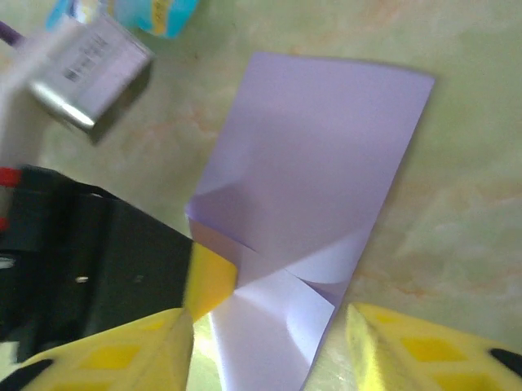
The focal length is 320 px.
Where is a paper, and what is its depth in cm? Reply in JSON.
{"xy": [287, 201], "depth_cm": 15.8}
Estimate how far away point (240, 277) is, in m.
0.16
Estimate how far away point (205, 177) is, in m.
0.18
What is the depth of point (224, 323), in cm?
16.1
